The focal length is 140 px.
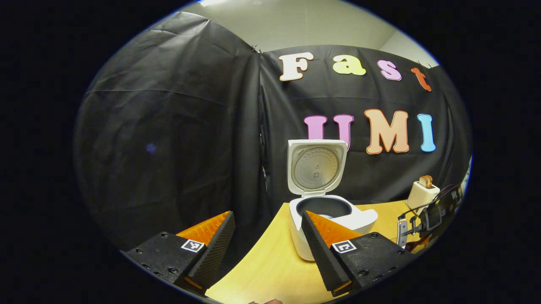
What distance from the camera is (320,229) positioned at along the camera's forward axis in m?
0.09

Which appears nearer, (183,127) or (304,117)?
(183,127)

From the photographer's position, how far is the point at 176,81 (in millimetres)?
304

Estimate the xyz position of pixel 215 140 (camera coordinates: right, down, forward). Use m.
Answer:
(-0.230, -0.065, 0.536)

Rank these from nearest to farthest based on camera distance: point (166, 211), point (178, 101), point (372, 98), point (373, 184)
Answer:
point (166, 211), point (178, 101), point (372, 98), point (373, 184)

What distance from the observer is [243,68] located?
2.276 ft

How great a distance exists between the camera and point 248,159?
0.76m

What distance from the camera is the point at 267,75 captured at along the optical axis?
0.87 m

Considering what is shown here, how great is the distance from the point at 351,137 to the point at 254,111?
622 mm

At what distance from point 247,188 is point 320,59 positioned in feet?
3.69

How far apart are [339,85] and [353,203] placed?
88.2cm

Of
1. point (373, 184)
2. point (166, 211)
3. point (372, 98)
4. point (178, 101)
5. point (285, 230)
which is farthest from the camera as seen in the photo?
point (373, 184)

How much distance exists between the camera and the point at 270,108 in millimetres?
843

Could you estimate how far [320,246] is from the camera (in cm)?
6.7

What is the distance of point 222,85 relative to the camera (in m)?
0.54

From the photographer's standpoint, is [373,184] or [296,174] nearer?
[296,174]

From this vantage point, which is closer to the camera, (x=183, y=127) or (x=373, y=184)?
(x=183, y=127)

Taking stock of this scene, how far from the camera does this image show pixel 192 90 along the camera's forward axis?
0.38 m

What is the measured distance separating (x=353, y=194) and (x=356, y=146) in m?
0.35

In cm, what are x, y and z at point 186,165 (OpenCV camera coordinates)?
(-28.4, 4.4, 39.3)

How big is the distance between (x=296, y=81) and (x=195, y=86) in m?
0.69

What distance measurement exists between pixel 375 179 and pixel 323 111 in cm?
60.1

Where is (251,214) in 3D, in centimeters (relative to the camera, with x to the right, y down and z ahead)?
(-12.1, 43.9, 77.5)
